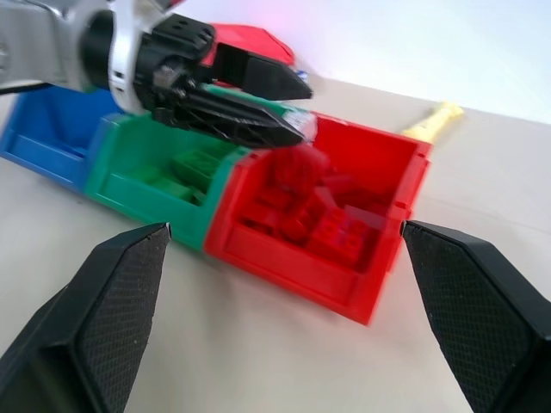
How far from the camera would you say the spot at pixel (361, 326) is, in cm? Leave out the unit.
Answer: 22.2
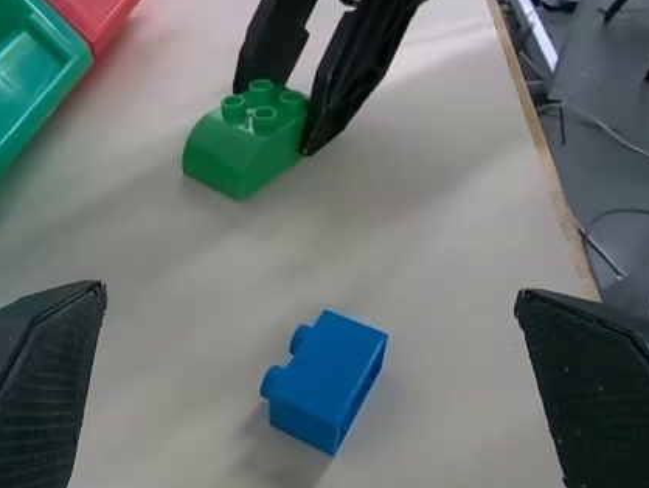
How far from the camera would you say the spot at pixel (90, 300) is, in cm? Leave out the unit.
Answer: 9.2
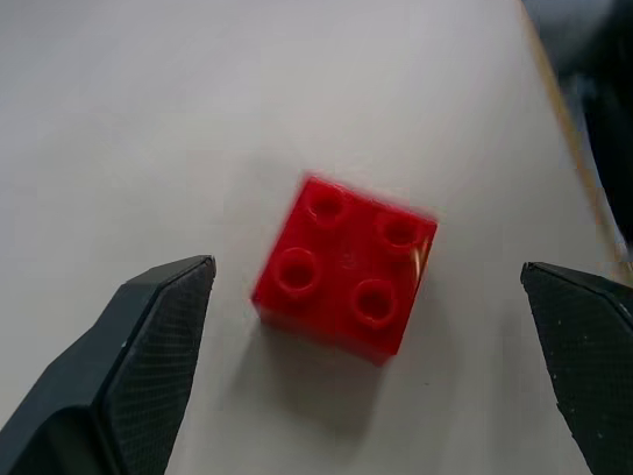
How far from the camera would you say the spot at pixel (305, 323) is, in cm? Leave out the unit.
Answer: 9.8
